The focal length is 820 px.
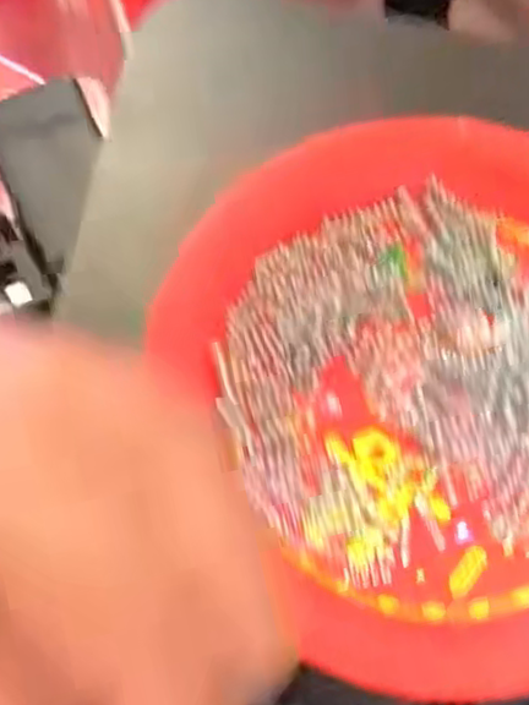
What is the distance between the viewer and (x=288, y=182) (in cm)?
25.6

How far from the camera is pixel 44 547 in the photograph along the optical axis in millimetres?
105

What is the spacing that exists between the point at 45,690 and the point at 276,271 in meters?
0.162

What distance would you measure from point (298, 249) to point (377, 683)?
5.06 inches

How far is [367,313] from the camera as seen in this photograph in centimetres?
24.9

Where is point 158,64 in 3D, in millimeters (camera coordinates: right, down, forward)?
(-34, -95, 292)

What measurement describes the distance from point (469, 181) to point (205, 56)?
102 mm

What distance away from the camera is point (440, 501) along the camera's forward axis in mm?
229

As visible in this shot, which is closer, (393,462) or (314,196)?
(393,462)

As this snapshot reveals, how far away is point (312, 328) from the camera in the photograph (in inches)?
9.73

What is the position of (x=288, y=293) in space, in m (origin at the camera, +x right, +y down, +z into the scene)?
(0.008, -0.017, 0.249)

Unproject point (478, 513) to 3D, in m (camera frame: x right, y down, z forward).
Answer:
(0.062, 0.046, 0.228)

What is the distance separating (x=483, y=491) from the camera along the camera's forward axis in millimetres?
229

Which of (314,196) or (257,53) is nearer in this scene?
(314,196)

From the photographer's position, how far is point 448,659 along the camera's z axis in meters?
0.209

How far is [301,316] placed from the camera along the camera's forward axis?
0.812 feet

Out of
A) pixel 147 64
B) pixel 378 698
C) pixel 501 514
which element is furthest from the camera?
pixel 147 64

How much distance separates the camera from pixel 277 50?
0.301 m

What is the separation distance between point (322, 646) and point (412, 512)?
0.152 ft

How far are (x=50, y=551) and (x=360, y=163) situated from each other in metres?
0.184

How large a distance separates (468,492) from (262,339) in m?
0.075

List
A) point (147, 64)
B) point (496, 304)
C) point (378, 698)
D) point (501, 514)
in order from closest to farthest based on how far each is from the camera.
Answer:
point (378, 698)
point (501, 514)
point (496, 304)
point (147, 64)

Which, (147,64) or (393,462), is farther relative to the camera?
(147,64)
